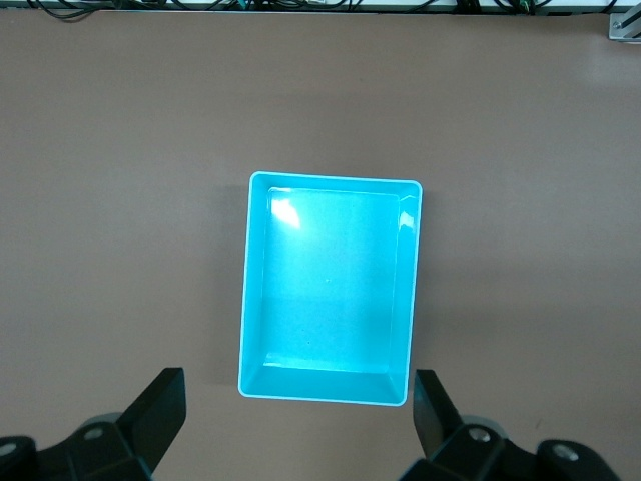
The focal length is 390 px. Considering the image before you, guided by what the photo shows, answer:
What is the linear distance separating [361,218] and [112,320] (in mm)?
448

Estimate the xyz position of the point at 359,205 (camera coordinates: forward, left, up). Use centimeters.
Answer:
(64.2, -5.8, 6.4)

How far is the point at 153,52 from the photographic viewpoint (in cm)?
63.2

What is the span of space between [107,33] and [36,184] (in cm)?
27.5

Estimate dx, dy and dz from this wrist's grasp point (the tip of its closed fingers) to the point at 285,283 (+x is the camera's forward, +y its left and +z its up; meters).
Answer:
(0.481, 0.052, -0.001)

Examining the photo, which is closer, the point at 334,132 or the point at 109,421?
the point at 109,421

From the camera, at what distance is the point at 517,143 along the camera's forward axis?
639 millimetres

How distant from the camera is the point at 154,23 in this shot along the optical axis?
2.068ft

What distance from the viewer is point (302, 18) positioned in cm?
63.1

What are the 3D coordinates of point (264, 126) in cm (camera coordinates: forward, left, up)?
(63.7, 9.6, 19.4)

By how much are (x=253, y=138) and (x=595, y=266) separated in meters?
0.609

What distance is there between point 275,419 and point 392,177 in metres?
0.449

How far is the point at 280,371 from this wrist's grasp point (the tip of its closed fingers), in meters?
0.499

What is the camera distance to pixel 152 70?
63.3cm

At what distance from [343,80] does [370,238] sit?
0.864ft

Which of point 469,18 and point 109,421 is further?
point 469,18

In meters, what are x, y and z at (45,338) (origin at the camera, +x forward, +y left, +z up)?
(0.646, 0.467, -0.157)

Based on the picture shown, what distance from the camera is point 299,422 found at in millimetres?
653

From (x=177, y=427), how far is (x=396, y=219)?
0.541 meters

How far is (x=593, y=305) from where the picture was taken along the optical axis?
0.649 metres

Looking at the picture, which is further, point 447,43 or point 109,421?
point 447,43

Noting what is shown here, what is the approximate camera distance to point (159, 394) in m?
0.128

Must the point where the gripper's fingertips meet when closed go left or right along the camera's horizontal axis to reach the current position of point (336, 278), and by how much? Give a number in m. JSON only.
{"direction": "right", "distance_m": 0.031}

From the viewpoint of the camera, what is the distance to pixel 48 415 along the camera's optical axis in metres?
0.651

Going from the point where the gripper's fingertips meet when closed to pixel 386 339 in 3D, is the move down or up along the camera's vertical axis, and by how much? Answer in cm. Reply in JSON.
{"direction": "down", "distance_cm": 9.6}
